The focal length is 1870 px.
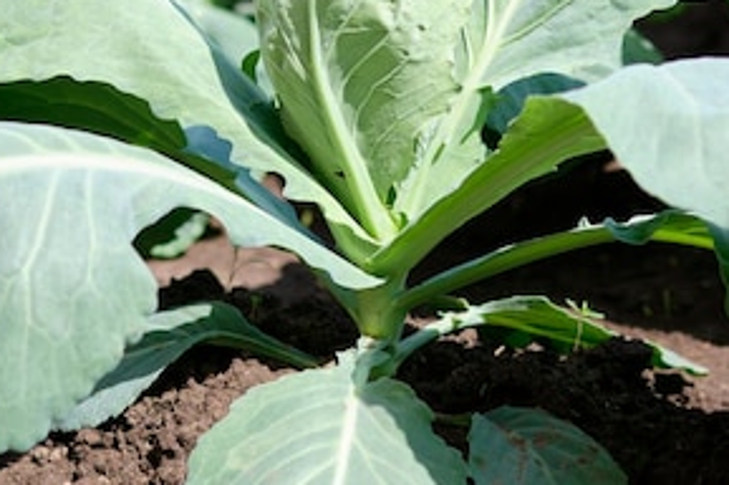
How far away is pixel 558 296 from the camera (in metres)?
3.58

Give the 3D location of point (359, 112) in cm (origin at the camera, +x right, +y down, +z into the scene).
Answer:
(-1, -19, 277)

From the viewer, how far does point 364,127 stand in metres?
2.79

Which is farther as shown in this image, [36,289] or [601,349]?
[601,349]

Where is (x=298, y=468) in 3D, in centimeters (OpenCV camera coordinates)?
(-9, 30, 245)

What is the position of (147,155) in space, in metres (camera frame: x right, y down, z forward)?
(-0.30, -0.12, 2.60)

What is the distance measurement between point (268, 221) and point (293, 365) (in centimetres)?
39

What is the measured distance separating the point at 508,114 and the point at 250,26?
0.97 m

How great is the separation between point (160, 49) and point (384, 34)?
347 millimetres

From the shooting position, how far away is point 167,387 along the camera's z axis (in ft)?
9.48

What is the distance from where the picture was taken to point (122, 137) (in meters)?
3.04

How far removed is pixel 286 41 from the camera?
8.87 feet

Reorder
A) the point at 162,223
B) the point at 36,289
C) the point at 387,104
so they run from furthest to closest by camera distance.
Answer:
1. the point at 162,223
2. the point at 387,104
3. the point at 36,289

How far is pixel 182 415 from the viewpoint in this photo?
2.79 metres

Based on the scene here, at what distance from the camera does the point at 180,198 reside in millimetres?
2498

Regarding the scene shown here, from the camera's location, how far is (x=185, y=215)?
368 centimetres

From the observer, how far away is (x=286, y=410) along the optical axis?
8.41ft

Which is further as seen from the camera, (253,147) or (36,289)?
(253,147)

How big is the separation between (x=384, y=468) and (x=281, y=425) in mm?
160

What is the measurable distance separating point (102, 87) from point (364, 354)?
59 cm

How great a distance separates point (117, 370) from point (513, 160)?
0.66 metres

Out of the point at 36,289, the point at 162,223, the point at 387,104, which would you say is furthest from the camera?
the point at 162,223

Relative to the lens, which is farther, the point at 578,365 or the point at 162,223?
the point at 162,223
